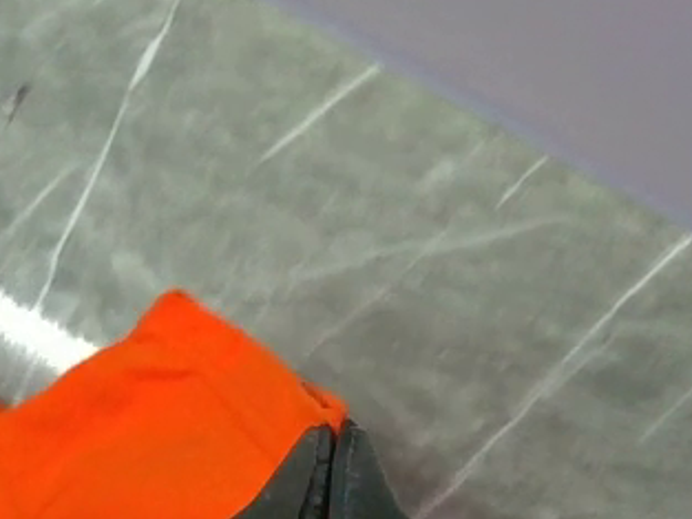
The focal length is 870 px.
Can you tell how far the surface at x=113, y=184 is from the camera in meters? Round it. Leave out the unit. 0.36
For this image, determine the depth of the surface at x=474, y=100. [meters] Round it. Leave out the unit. 0.37
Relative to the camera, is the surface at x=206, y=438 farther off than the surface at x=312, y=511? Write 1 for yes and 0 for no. 1
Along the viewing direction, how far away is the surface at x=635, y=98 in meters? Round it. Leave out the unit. 0.34
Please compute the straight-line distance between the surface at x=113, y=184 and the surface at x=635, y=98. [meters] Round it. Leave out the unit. 0.21
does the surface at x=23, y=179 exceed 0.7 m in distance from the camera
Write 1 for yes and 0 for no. 0
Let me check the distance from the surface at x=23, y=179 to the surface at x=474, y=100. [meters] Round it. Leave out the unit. 0.19
